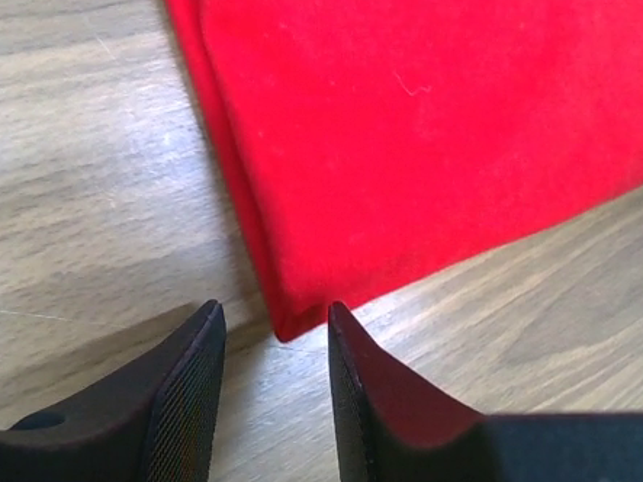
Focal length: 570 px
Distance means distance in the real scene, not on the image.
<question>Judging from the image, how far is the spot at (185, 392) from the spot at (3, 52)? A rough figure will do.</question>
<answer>about 91 mm</answer>
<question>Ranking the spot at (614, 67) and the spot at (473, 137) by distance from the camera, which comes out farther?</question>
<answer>the spot at (614, 67)</answer>
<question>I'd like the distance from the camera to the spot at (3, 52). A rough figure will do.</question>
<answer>about 127 mm</answer>
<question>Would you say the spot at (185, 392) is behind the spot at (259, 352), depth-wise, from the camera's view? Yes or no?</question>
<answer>no</answer>
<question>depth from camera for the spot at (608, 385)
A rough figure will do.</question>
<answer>about 230 mm</answer>
